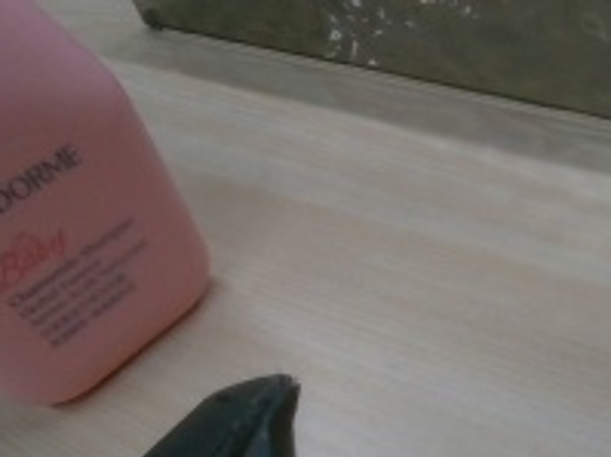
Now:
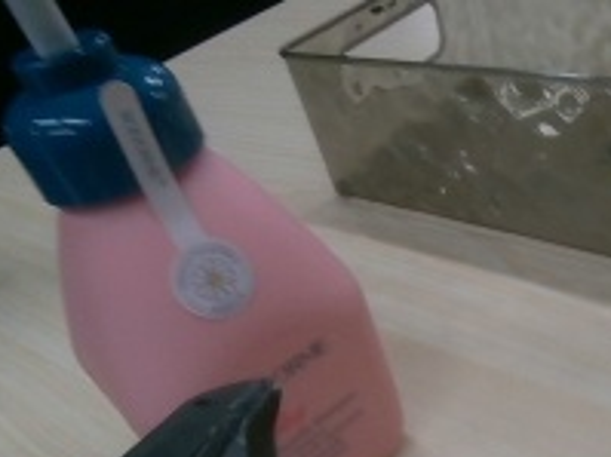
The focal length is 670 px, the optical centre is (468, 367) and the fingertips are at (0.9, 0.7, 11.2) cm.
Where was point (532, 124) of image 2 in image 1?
out of view
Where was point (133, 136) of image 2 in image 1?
out of view
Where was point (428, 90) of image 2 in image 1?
out of view
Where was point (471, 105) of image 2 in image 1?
out of view
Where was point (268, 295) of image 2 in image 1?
out of view
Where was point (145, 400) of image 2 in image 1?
out of view
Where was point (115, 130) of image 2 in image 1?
out of view
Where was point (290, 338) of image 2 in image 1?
[24, 141]
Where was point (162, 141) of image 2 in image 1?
out of view
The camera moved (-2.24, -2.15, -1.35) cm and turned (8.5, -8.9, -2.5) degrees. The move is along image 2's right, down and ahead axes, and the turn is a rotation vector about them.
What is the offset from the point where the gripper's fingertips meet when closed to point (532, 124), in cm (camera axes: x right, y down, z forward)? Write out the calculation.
In image 1: out of view, so can't triangulate
Depth ≈ 24.9 cm
Right of the camera = (x - centre x) * depth / focal length = (532 - 468) * 24.9 / 670 = 2.4 cm
Down from the camera = (y - centre y) * depth / focal length = (124 - 367) * 24.9 / 670 = -9.0 cm
From the fingertips = (right, down, depth) - fingertips = (2.4, -9.0, 24.9) - (0.9, 0.7, 11.2) = (1.5, -9.7, 13.7) cm
Between the fingers? no
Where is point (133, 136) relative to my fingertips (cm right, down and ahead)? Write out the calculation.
In image 1: out of view, so can't triangulate
Depth ≈ 13.7 cm
Right of the camera = (x - centre x) * depth / focal length = (133 - 468) * 13.7 / 670 = -6.8 cm
Down from the camera = (y - centre y) * depth / focal length = (136 - 367) * 13.7 / 670 = -4.7 cm
From the fingertips = (right, down, depth) - fingertips = (-6.8, -4.7, 13.7) - (0.9, 0.7, 11.2) = (-7.7, -5.4, 2.5) cm
Between the fingers? no
